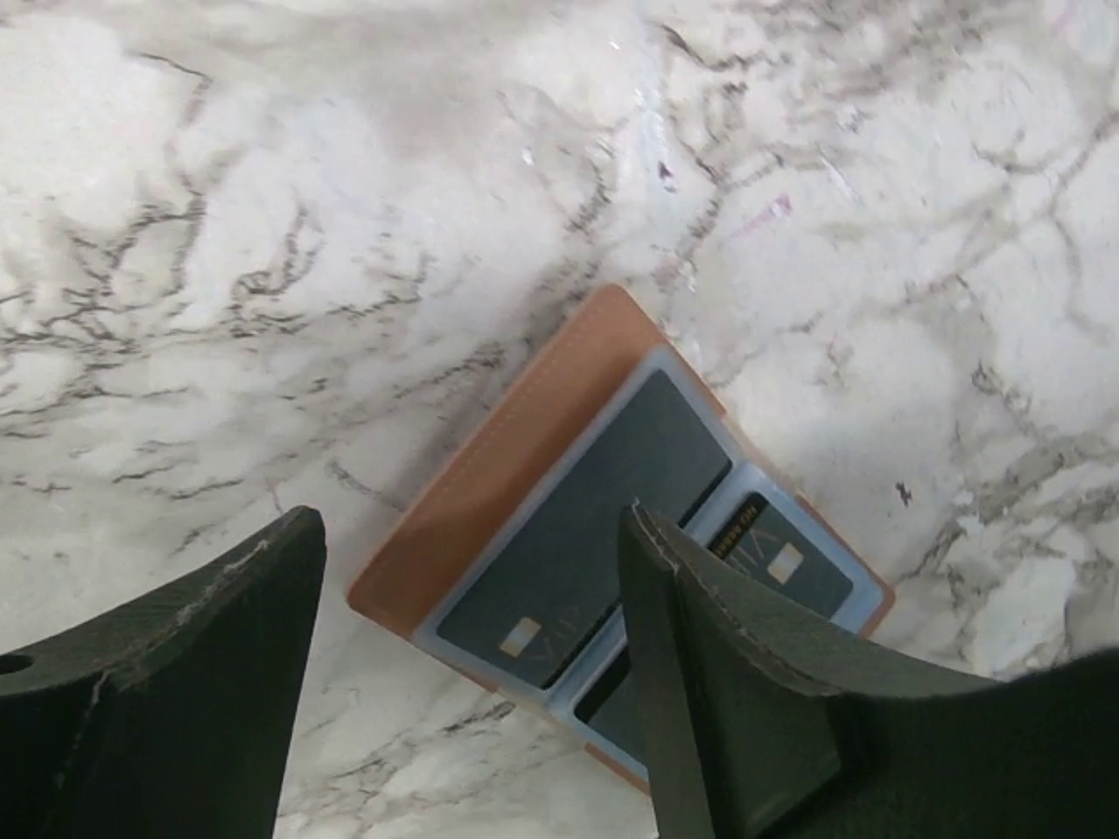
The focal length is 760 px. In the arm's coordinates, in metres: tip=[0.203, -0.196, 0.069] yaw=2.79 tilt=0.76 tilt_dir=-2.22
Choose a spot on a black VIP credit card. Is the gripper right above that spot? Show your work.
Black VIP credit card: pixel (537, 603)
Going straight down, the gripper lands at: (435, 481)
Offset right in the image: about 0.027 m
Offset up in the image: about -0.034 m
Image right, in the arm's axes = (cos(yaw), sin(yaw)) = (cos(2.79), sin(2.79)) = (-0.939, 0.344)
Image up, in the arm's axes = (-sin(yaw), cos(yaw)) = (-0.344, -0.939)
Move = offset right * image right + offset up * image up = 0.027 * (-0.939, 0.344) + (-0.034) * (-0.344, -0.939) = (-0.014, 0.041) m
Target = tip + move = (0.203, -0.196) + (-0.014, 0.041) = (0.189, -0.155) m
Length of the move = sqrt((-0.014)^2 + 0.041^2) = 0.043 m
Lined up (within 0.02 m)? 0.043 >= 0.02, so no
